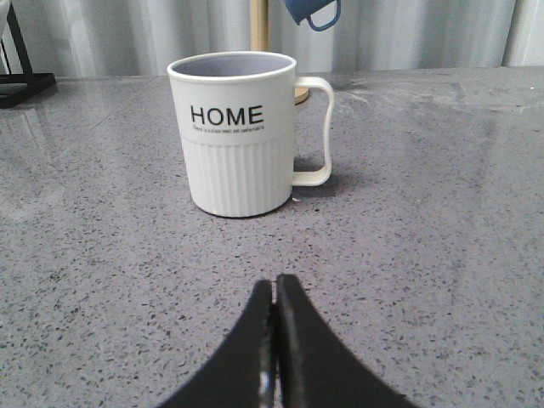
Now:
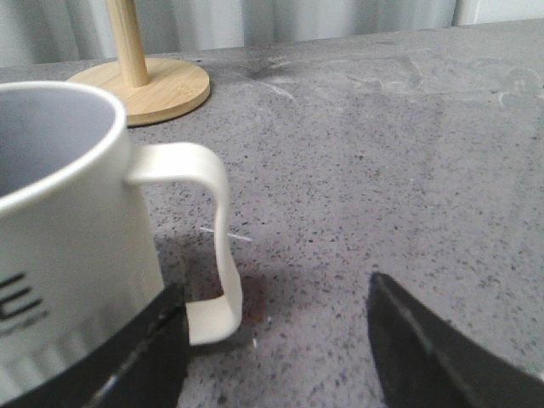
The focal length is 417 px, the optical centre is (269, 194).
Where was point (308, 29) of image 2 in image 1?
[382, 63]
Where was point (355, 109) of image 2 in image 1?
[411, 109]
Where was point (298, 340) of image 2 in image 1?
[358, 196]
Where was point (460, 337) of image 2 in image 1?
on the gripper
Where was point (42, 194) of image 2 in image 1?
[274, 76]
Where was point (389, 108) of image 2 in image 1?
[436, 110]
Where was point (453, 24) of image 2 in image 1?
[503, 64]
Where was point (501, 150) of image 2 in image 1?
[510, 135]
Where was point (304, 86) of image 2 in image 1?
[376, 95]
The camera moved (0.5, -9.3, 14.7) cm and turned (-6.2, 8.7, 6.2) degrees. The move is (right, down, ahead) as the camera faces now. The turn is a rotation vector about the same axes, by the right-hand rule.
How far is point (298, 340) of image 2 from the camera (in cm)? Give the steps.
Same point in image 1: (358, 196)
Lens distortion: small
Corrected for the turn = (358, 196) rotated by (6.2, -8.7, -6.2) degrees = (291, 145)
Disparity in y = 145 - 340 = -195 px
Pixels from centre = 145 - 194 = -49 px
Depth = (focal length · move down - pixels from centre · move ahead) / disparity = (417 · (-9.3) - (-49) · 14.7) / (-195) = (-3878.1 - (-720.3)) / (-195) = -3157.8 / (-195) = 16.2 cm
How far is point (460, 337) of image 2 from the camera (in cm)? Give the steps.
Same point in image 1: it moves with the camera, so can't triangulate
Depth ≈ 8.1 cm
